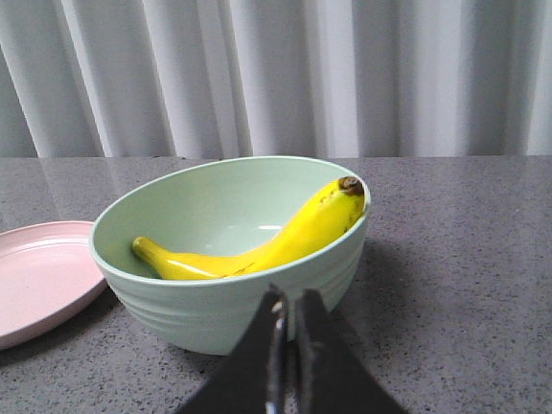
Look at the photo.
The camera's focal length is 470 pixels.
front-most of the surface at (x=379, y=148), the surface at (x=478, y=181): The surface at (x=478, y=181).
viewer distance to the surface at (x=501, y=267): 39.4 centimeters.
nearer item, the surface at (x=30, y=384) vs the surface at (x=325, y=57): The surface at (x=30, y=384).
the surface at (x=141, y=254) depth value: 37.0 centimeters.
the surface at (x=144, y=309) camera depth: 28.6 centimeters.
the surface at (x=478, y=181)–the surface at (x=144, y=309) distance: 42.8 centimeters.
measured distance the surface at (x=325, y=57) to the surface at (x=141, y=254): 41.4 centimeters.
